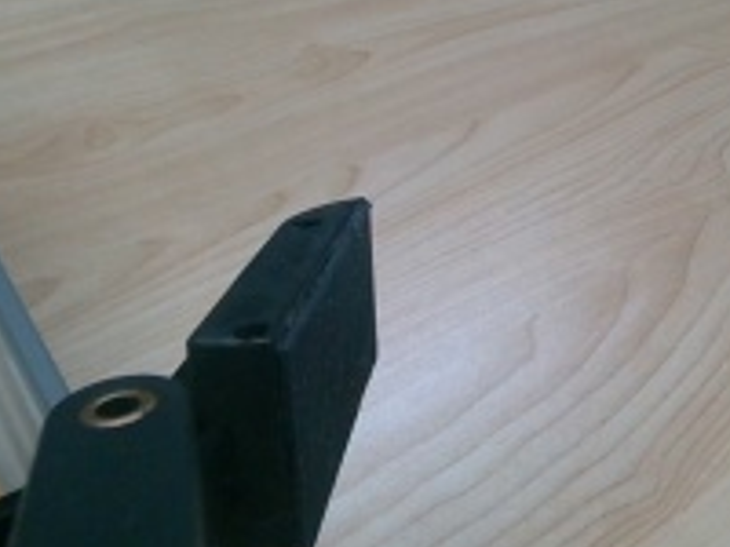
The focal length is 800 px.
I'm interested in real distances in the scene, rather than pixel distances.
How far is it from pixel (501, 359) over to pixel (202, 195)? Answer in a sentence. Measured in 3D, the distance from pixel (501, 359) to pixel (202, 195) is 12.8 cm.
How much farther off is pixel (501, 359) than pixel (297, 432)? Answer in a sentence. Along the optical axis, pixel (501, 359) lies beyond pixel (297, 432) by 20.3 cm.
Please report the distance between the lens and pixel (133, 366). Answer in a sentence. In this image, the depth of pixel (133, 366) is roughly 26.6 cm.
